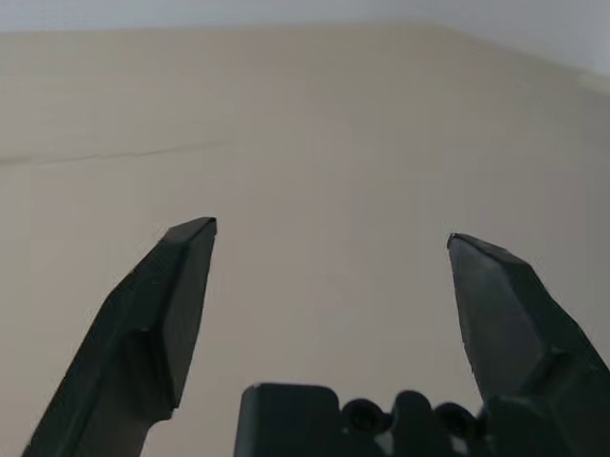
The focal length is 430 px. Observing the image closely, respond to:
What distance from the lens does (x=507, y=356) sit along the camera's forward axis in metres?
0.089

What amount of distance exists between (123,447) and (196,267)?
0.042m

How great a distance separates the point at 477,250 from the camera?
104 mm

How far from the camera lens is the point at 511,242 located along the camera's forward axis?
0.307 metres

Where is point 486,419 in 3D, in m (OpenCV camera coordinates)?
(0.027, 0.029, 0.062)

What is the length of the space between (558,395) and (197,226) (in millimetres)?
87

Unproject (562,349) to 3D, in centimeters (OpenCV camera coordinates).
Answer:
(4.6, 2.2, 7.5)

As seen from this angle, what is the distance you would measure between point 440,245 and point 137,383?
262mm

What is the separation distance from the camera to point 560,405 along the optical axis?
76 mm

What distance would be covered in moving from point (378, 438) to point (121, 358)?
0.147 feet

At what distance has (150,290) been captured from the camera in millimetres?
83

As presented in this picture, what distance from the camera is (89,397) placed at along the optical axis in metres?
0.063

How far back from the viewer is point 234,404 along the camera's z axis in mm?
202

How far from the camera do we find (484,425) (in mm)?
62

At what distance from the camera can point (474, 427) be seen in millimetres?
62

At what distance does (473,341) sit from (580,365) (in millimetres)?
32

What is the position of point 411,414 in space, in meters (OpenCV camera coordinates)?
(0.016, 0.028, 0.062)

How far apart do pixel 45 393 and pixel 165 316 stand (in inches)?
6.84
